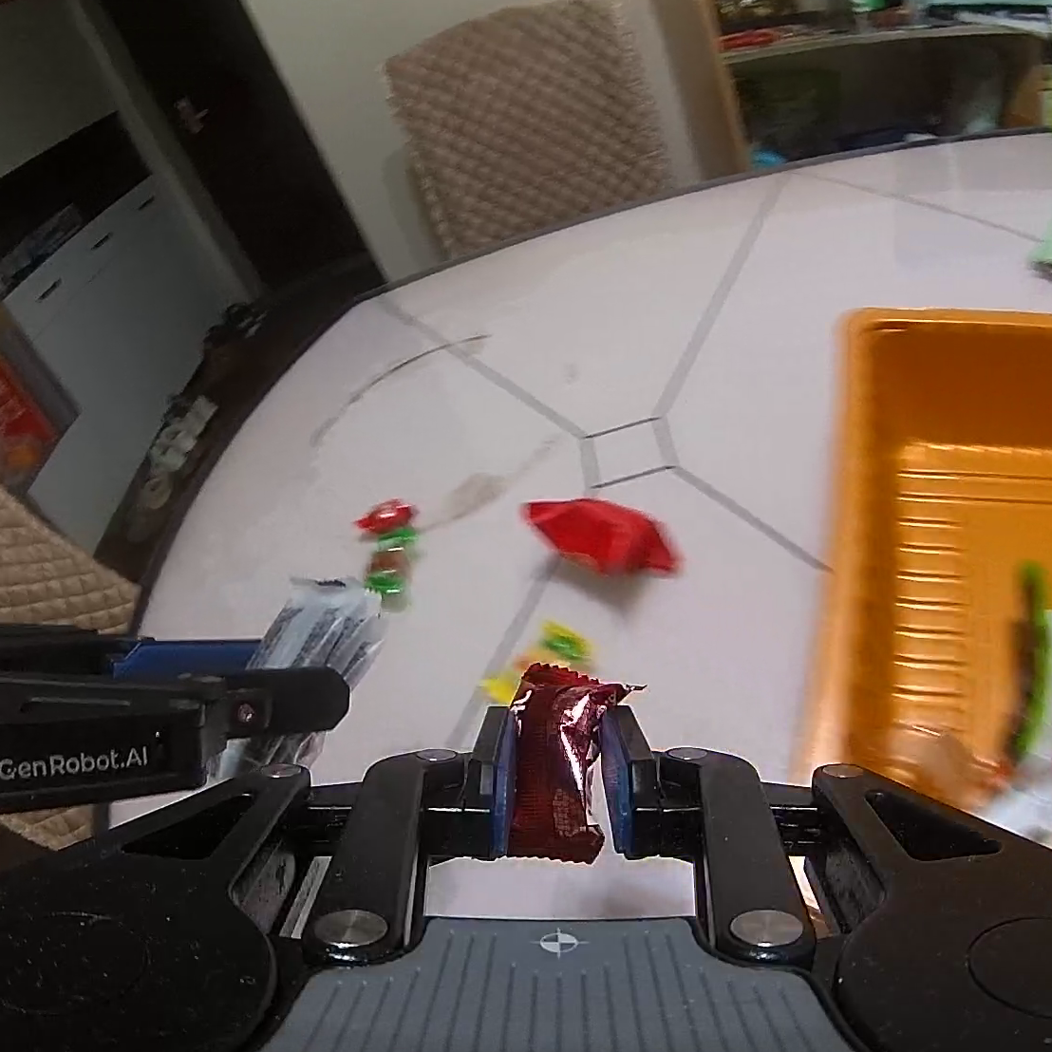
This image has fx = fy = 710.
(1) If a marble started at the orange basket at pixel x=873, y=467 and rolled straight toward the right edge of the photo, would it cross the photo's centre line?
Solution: no
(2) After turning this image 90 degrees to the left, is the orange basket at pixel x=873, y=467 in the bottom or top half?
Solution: top
